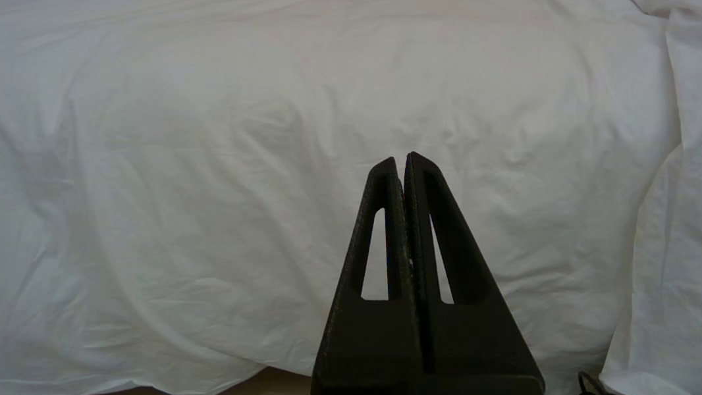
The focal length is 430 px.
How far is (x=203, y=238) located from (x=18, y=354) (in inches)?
11.95

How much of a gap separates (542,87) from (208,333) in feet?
1.602

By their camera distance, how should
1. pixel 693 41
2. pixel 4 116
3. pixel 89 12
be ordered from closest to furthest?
pixel 693 41 → pixel 4 116 → pixel 89 12

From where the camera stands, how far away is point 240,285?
518 mm

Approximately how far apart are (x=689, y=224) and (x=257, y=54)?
0.501m

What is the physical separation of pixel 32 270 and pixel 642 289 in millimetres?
712

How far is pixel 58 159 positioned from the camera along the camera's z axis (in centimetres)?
49.4

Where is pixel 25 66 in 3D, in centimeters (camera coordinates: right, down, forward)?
(-38.7, -15.6, 51.6)

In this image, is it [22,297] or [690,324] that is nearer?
[690,324]

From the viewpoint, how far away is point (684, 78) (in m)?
0.411

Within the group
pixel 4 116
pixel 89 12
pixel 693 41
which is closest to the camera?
pixel 693 41

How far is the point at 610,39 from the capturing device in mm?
505

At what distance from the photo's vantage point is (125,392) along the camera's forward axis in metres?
0.605

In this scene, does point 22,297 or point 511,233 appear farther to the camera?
point 22,297

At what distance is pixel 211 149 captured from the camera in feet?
1.563

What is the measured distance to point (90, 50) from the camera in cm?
53.0

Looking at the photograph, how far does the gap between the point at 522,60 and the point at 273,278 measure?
38.9 centimetres

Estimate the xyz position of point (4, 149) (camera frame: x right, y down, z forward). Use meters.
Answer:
(-0.397, -0.056, 0.500)

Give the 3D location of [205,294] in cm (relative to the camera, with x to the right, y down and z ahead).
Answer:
(-17.3, 11.6, 51.8)

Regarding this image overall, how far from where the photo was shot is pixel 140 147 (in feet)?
1.587

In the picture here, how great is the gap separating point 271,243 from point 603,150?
0.375 metres

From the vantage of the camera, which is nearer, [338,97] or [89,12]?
[338,97]

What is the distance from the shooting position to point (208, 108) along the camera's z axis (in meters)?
0.475
